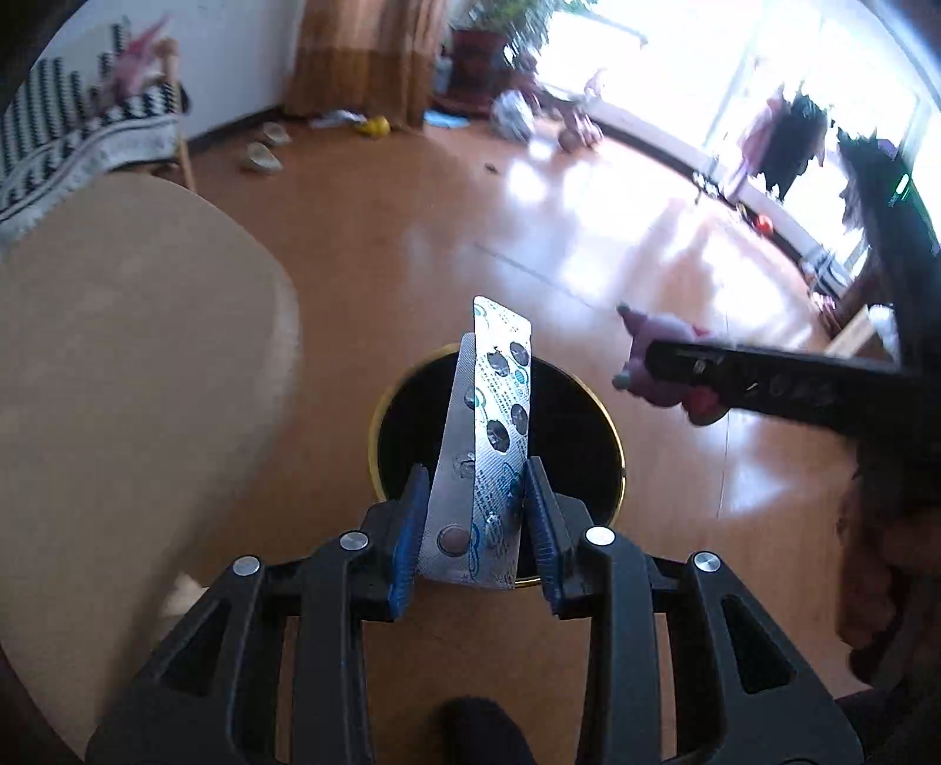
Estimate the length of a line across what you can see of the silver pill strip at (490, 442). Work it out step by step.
Physical size: about 3.1 cm
Edge pixels: (442, 438), (527, 446)
Size in the image = sqrt((527 - 442)^2 + (446 - 438)^2) = 85 px
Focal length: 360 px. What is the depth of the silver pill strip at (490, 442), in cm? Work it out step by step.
Depth = focal length * physical size / size in the image = 360 * 3.1 / 85 = 13.1 cm
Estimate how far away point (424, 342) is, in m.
0.702
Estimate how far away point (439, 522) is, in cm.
11.4
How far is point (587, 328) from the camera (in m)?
0.826
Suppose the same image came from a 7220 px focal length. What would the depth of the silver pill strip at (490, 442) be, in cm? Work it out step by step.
Depth = focal length * physical size / size in the image = 7220 * 3.1 / 85 = 263.3 cm
